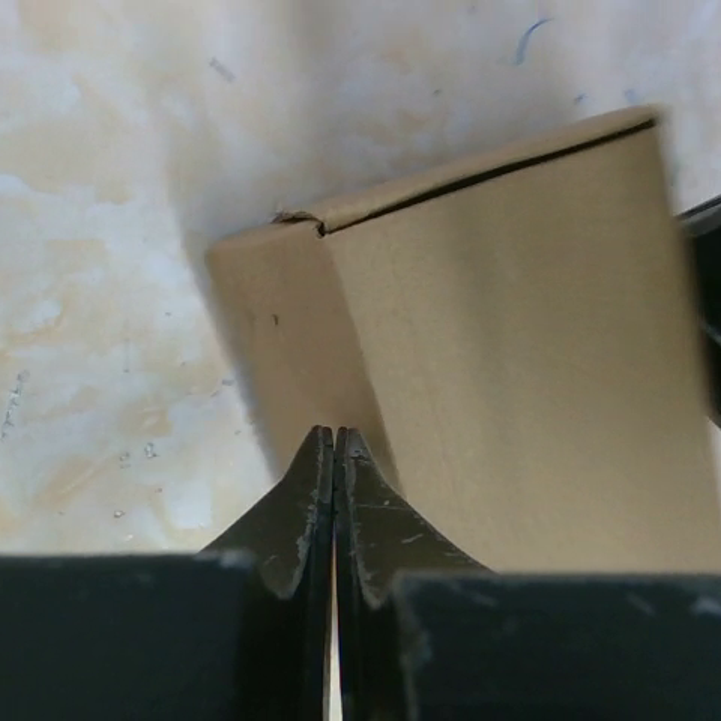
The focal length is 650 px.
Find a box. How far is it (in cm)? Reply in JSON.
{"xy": [458, 307], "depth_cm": 13.1}
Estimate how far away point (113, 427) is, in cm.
17.4
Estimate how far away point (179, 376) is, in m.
0.180
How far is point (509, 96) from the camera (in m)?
0.210
